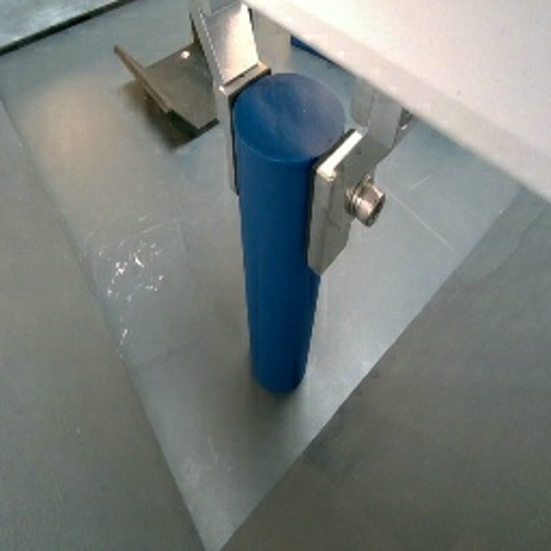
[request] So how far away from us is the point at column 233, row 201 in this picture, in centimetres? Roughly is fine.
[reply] 31 cm
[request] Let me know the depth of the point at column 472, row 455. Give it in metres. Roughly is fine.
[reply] 0.14 m
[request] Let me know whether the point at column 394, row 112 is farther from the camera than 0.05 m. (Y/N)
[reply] Y
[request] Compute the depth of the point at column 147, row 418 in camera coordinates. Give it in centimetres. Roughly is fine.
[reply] 21 cm
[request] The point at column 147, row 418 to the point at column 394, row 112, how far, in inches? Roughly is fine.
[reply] 8 in
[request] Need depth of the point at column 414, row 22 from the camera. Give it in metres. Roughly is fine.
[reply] 0.07 m
